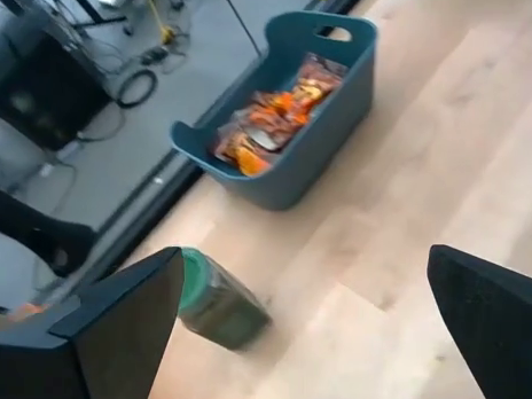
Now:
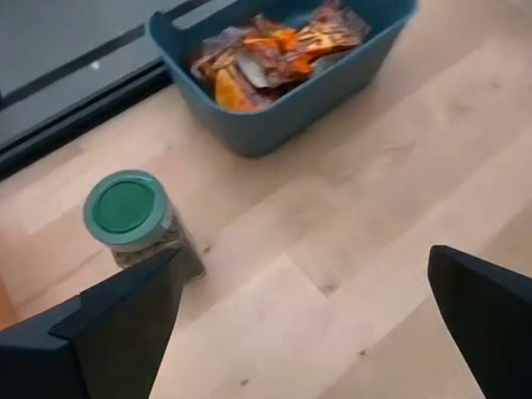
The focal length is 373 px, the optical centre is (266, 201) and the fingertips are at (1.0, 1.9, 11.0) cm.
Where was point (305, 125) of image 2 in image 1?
[323, 165]
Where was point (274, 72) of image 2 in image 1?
[278, 133]
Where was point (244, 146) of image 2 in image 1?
[273, 201]
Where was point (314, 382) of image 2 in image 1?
[401, 398]
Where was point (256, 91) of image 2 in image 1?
[271, 153]
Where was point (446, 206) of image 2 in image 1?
[480, 191]
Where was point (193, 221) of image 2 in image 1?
[249, 280]
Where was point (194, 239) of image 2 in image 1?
[254, 295]
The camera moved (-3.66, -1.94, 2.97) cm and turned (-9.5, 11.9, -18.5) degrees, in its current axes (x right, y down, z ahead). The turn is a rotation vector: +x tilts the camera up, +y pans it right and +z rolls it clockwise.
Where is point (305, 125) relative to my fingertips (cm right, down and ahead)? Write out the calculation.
Same point in image 1: (323, 165)
Lens distortion: small
With the camera's turn undone = (323, 165) rotated by (9.5, -11.9, 18.5) degrees = (265, 111)
Parallax in x = 265 − 305 = -40 px
Pixels from centre = 265 − 266 = -1 px
Depth = (focal length × move right − pixels from centre × move ahead) / parallax = (373 × (-3.66) − (-1) × 2.97) / (-40) = (-1365.18 − (-2.97)) / (-40) = -1362.21 / (-40) = 34.1 cm
Right of the camera = (x − centre x) × depth / focal length = (305 − 266) × 34.1 / 373 = 3.6 cm
Down from the camera = (y − centre y) × depth / focal length = (125 − 201) × 34.1 / 373 = -6.9 cm
From the fingertips = (right, down, depth) − fingertips = (3.6, -6.9, 34.1) − (1.0, 1.9, 11.0) = (2.6, -8.8, 23.1) cm
Between the fingers? no
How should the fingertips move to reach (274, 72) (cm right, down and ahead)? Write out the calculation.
Same point in image 1: (278, 133)
Lens distortion: small
With the camera's turn undone = (278, 133) rotated by (9.5, -11.9, 18.5) degrees = (233, 62)
Parallax in x = 233 − 274 = -41 px
Pixels from centre = 233 − 266 = -33 px
Depth = (focal length × move right − pixels from centre × move ahead) / parallax = (373 × (-3.66) − (-33) × 2.97) / (-41) = (-1365.18 − (-98.01)) / (-41) = -1267.17 / (-41) = 30.9 cm
Right of the camera = (x − centre x) × depth / focal length = (274 − 266) × 30.9 / 373 = 0.7 cm
Down from the camera = (y − centre y) × depth / focal length = (72 − 201) × 30.9 / 373 = -10.7 cm
From the fingertips = (right, down, depth) − fingertips = (0.7, -10.7, 30.9) − (1.0, 1.9, 11.0) = (-0.3, -12.6, 19.9) cm
Between the fingers? no
